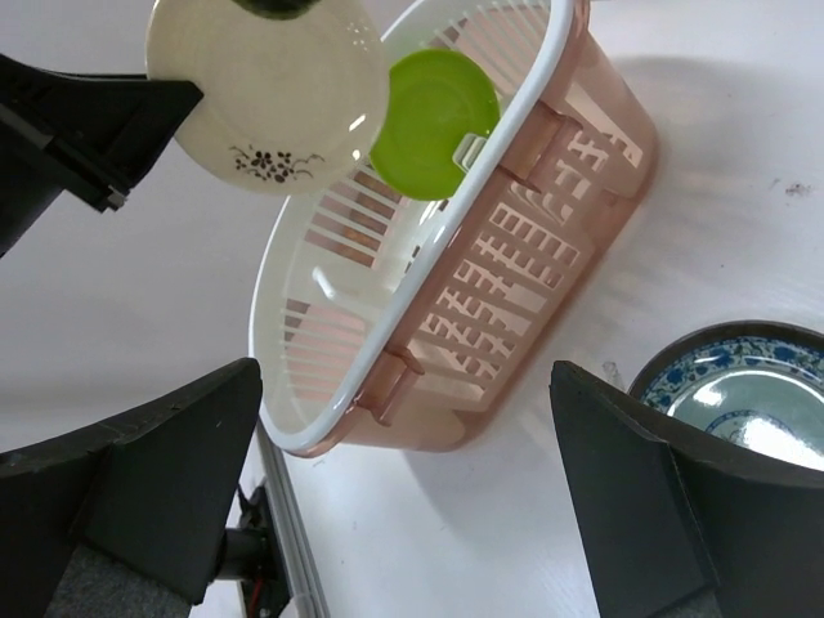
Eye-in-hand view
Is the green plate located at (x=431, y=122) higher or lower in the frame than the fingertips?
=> The green plate located at (x=431, y=122) is higher in the frame.
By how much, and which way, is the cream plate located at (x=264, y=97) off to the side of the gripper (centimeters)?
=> Should be 10.3 centimeters to the left.
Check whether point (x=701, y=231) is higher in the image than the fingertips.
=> Yes.
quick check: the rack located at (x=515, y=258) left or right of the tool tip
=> I'd say right.
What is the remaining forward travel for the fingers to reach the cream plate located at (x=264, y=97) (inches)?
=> Something like 9.6 inches.
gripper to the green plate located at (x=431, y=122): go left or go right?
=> right
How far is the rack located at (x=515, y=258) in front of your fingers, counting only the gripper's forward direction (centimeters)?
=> Around 17.5 centimeters forward.
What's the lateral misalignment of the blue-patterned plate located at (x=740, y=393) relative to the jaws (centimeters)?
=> Just about 19.5 centimeters to the right.
